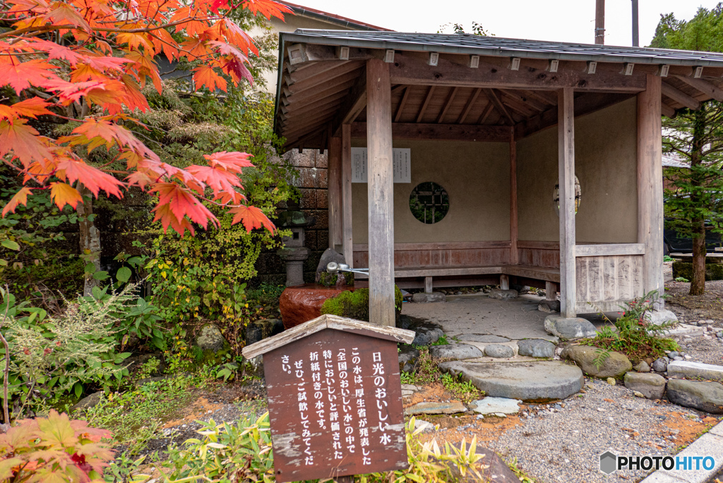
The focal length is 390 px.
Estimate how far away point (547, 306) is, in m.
6.445
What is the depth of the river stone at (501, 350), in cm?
463.3
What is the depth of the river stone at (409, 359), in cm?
438.3
